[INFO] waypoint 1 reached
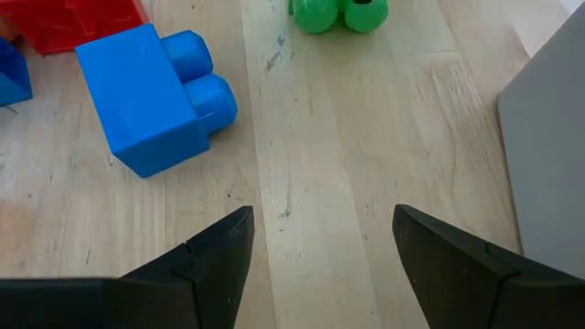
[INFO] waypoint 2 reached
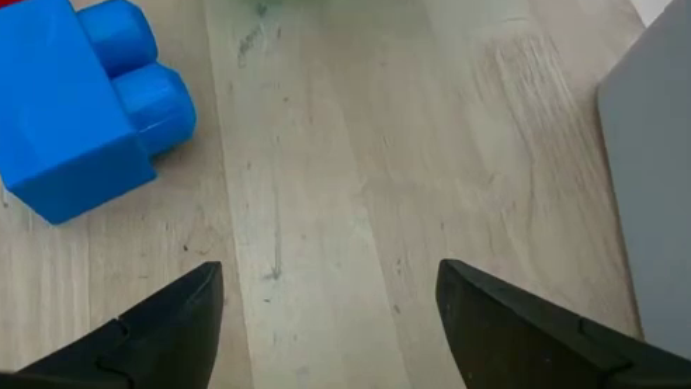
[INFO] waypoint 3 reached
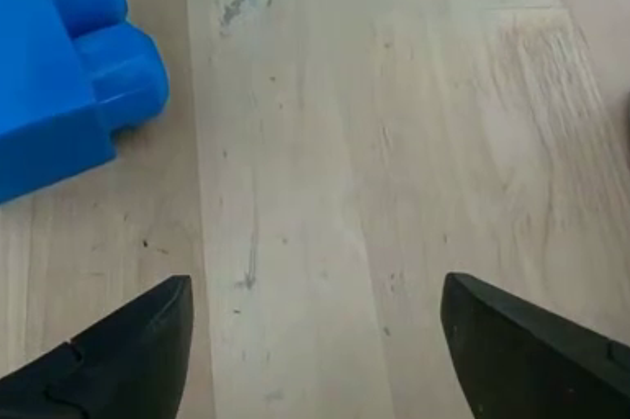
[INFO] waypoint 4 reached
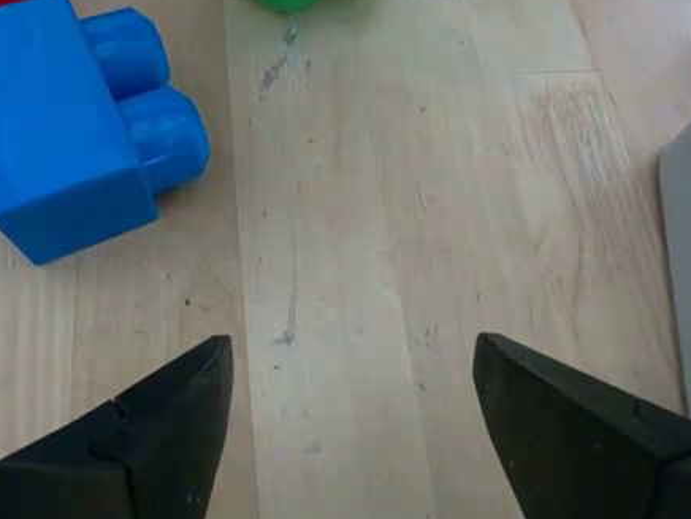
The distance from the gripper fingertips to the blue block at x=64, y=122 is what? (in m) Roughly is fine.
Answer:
0.09
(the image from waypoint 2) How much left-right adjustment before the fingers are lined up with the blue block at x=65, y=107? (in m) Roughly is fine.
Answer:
left: 0.08
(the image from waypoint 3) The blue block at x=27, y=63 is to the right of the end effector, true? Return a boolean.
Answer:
false
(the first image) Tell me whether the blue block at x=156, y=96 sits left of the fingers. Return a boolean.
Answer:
true
